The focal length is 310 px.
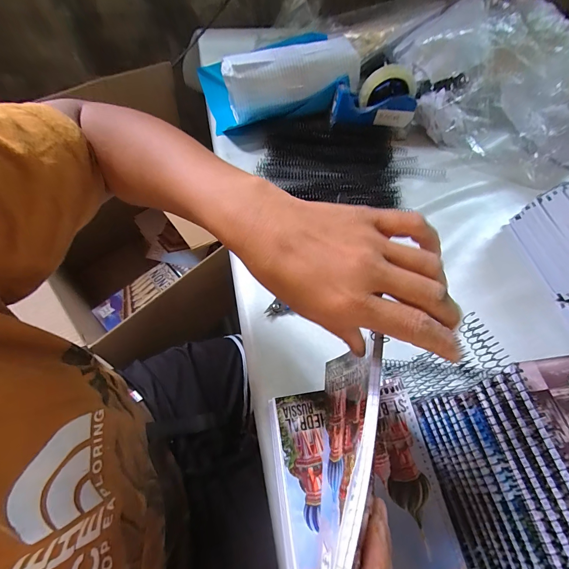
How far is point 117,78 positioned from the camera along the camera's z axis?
584 mm

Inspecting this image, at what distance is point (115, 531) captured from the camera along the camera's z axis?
0.23m

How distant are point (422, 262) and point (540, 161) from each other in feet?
2.03

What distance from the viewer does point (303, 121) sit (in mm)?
580

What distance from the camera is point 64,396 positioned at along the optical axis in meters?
0.22

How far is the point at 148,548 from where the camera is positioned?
27.0cm

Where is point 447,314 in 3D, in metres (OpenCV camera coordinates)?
(0.094, 0.017, 0.176)

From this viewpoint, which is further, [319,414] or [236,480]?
[236,480]

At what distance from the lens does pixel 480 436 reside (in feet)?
0.87

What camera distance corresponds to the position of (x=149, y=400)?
0.45 metres

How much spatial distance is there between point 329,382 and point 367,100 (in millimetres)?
527

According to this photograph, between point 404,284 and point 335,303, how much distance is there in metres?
0.04

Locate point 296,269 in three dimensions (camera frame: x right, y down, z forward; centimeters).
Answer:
(0.7, -0.8, 17.1)

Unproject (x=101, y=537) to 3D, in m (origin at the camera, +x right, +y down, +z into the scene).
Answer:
(-0.131, 0.181, 0.219)

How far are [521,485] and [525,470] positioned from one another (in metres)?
0.02

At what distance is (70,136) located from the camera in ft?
0.73

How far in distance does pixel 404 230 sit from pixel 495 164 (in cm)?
56.1

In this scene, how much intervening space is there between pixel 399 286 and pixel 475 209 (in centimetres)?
49.1

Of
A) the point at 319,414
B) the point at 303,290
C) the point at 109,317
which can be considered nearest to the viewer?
the point at 303,290

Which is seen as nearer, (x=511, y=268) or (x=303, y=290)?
(x=303, y=290)

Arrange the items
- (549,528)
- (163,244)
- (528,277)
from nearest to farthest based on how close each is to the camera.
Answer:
(549,528), (528,277), (163,244)

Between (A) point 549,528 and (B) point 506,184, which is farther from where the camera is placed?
(B) point 506,184

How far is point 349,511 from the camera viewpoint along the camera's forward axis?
16.6 cm
